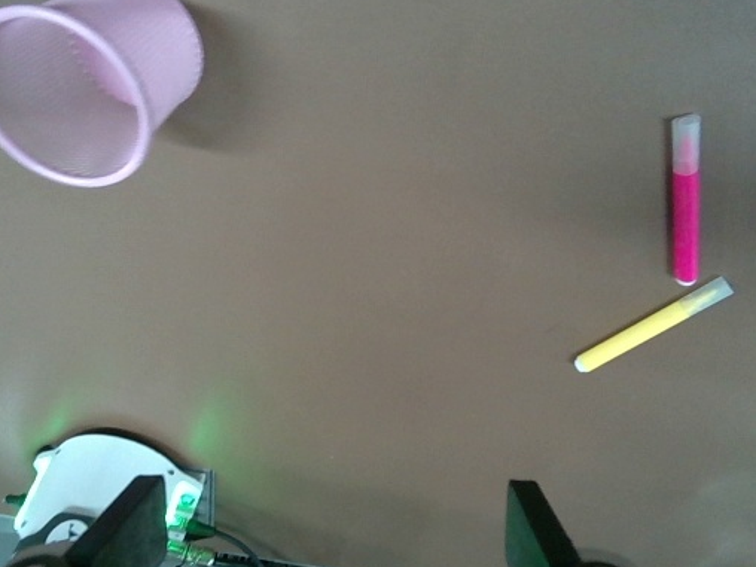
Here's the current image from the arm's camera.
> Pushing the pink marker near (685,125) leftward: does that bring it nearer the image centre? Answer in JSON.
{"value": "yes"}
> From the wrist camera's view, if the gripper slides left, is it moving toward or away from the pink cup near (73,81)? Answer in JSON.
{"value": "toward"}
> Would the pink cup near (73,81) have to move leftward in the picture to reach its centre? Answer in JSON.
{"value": "no"}
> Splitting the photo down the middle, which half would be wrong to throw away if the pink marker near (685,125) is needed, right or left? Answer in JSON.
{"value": "right"}
